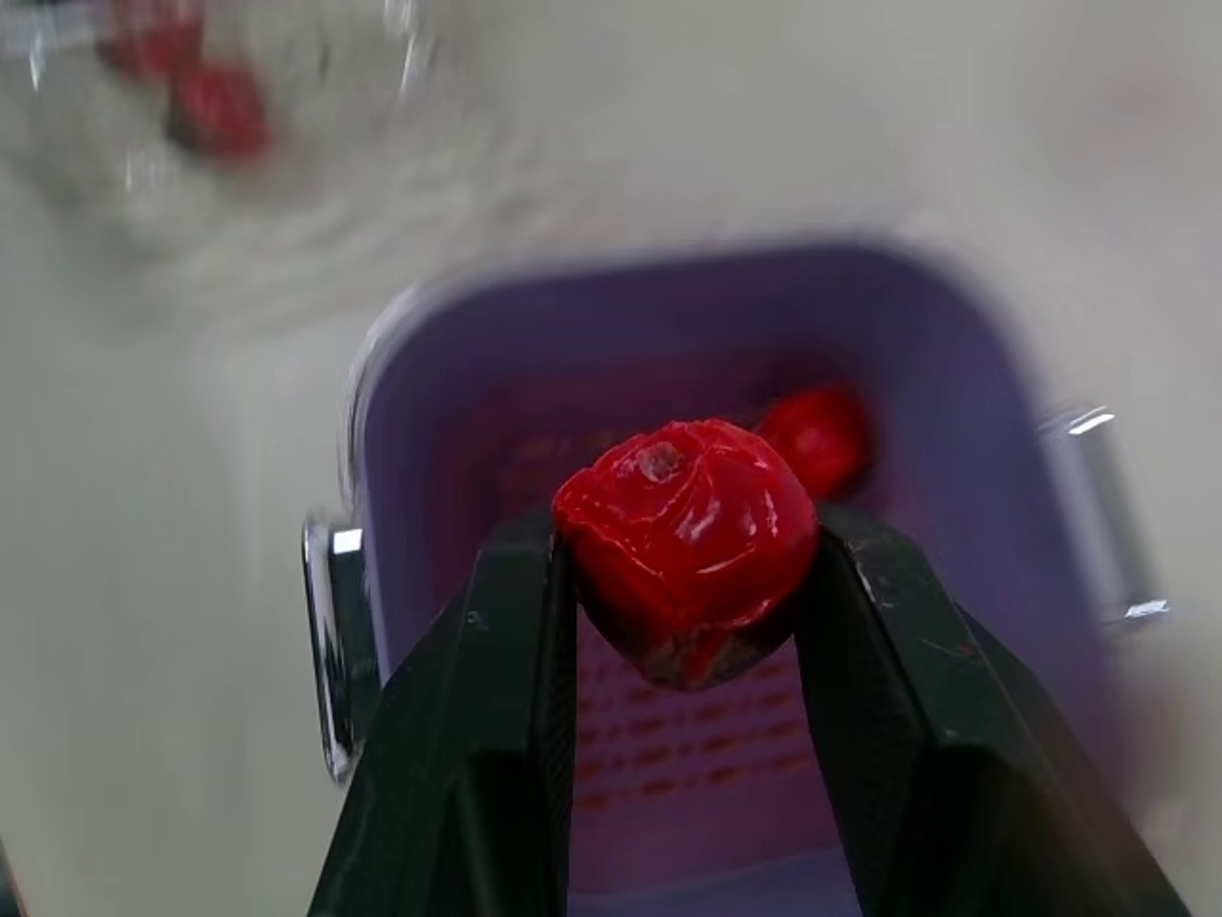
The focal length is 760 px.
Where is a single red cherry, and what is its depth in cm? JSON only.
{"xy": [686, 545], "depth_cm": 7.5}
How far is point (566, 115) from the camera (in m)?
0.263
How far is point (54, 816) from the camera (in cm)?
20.7
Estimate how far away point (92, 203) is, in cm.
24.4
